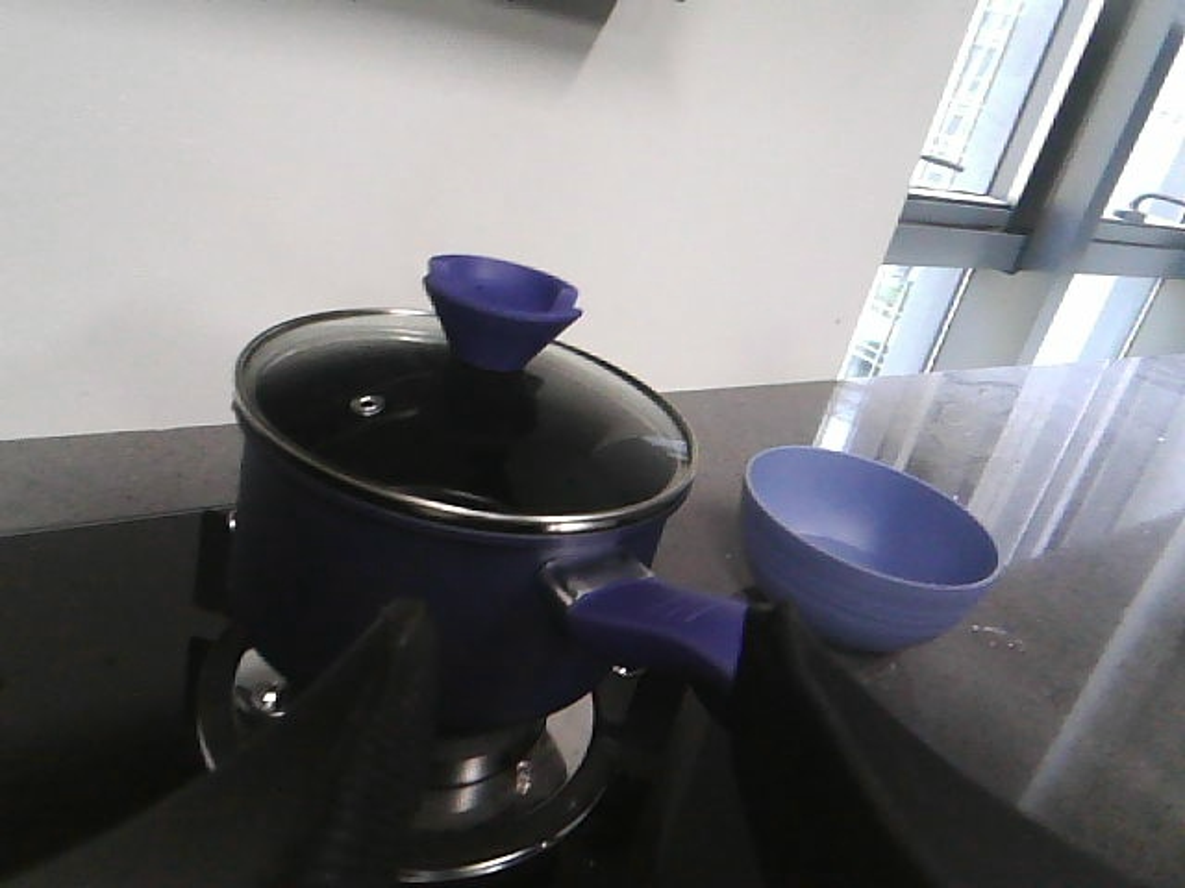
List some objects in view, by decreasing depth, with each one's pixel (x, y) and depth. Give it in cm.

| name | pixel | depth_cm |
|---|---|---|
| blue bowl | [871, 555] | 57.7 |
| dark blue cooking pot | [482, 555] | 27.1 |

